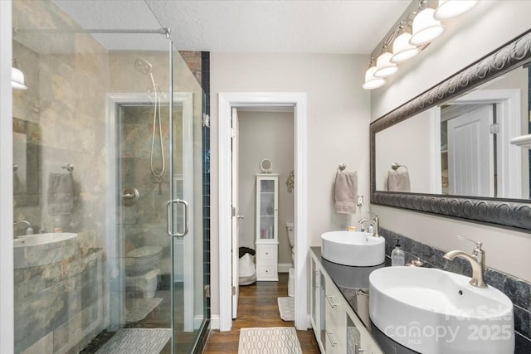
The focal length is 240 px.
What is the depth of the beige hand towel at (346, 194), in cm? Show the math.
Edge pixels: (346, 171), (343, 214)
Physical size ≈ 36.7 cm
Apparent size = sqrt((346 - 343)^2 + (214 - 171)^2) = 43 px
Distance = focal length * physical size / apparent size = 240 * 36.7 / 43 = 204.8 cm
